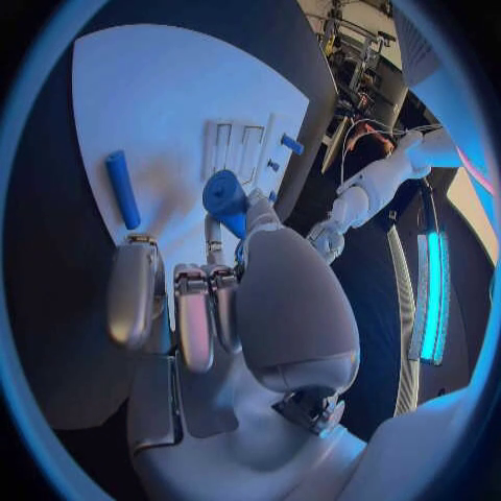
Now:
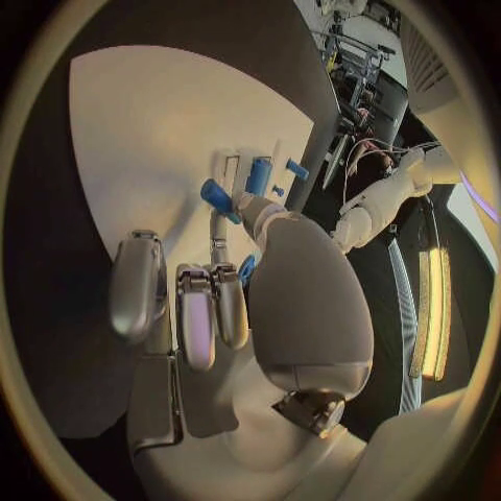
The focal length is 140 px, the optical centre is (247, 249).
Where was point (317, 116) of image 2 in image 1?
[313, 93]
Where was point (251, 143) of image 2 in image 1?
[243, 115]
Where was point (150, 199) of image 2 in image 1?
[145, 168]
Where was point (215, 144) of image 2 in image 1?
[207, 115]
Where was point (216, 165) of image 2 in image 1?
[208, 134]
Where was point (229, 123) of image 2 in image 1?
[220, 95]
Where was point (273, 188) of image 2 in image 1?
[268, 162]
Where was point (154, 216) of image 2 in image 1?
[149, 184]
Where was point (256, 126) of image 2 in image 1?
[248, 99]
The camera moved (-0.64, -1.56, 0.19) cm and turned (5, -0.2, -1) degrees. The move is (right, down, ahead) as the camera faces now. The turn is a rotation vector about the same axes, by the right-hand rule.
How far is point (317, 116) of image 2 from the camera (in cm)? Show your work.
Same point in image 1: (313, 93)
Lens distortion: too large to triangulate
Depth ≈ 26.1 cm
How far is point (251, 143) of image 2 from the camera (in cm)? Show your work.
Same point in image 1: (243, 115)
Lens distortion: too large to triangulate
Depth ≈ 14.7 cm
